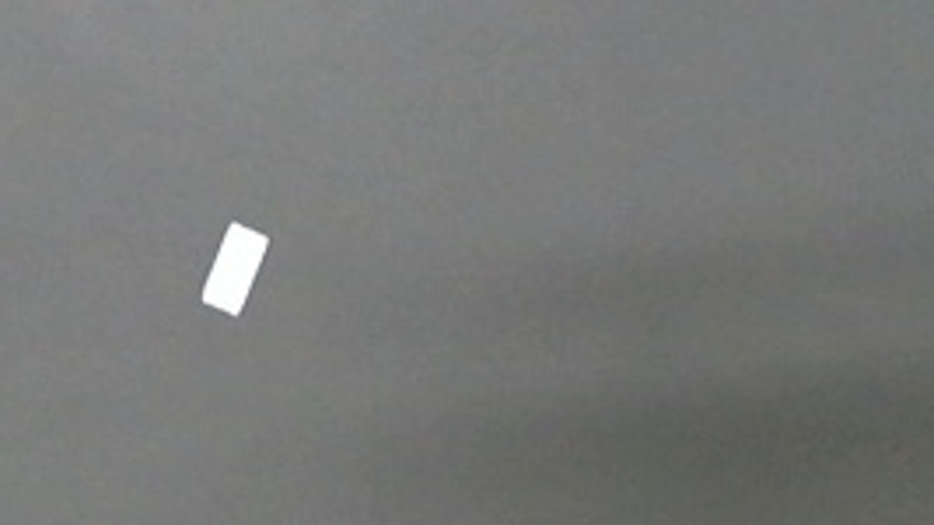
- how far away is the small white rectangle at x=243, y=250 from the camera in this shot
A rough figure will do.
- 58 centimeters
